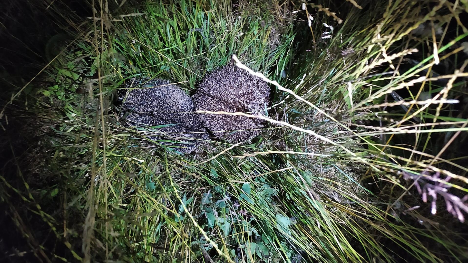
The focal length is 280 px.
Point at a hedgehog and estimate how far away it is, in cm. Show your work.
Location: (162, 112)
Edges: (125, 86), (202, 140)
Apparent size = sqrt((202 - 125)^2 + (140 - 86)^2) = 94 px
True size: about 23.0 cm
Depth = focal length * true size / apparent size = 280 * 23.0 / 94 = 68.5 cm
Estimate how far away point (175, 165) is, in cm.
66.2
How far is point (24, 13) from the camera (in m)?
0.66
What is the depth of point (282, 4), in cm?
73.0
